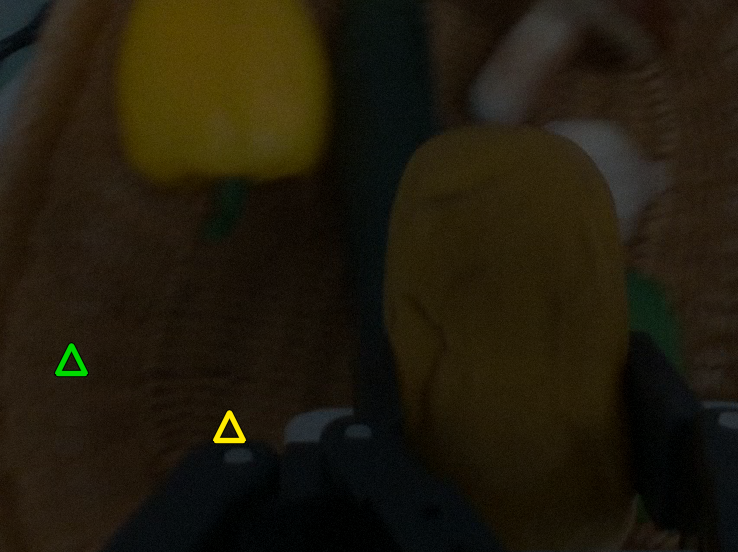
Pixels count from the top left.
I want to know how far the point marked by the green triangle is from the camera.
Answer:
36.9 cm
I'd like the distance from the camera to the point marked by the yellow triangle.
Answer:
37.7 cm
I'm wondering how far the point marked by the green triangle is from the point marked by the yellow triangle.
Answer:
6.1 cm
